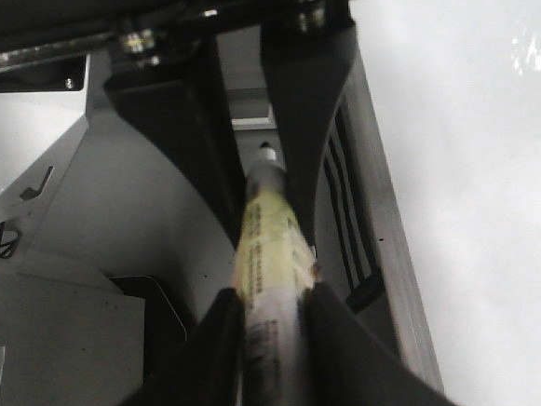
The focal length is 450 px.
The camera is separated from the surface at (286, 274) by 0.113 m.
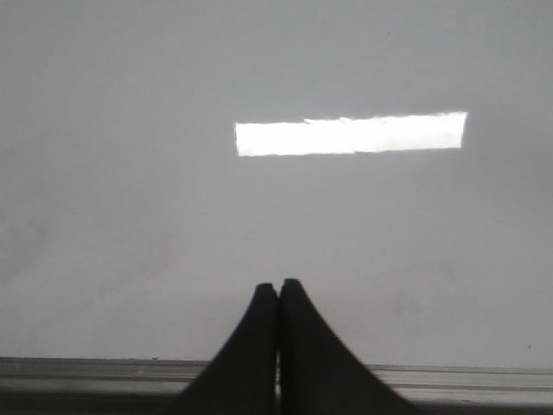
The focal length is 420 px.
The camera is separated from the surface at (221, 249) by 0.268 m.
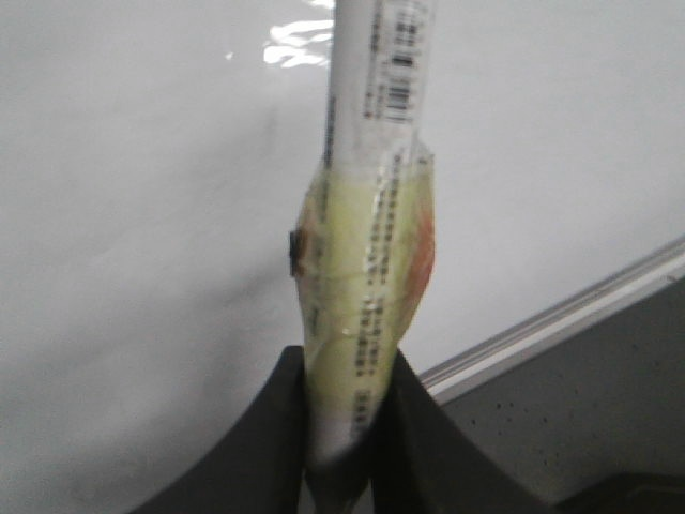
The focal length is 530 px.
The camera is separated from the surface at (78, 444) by 0.200 m.
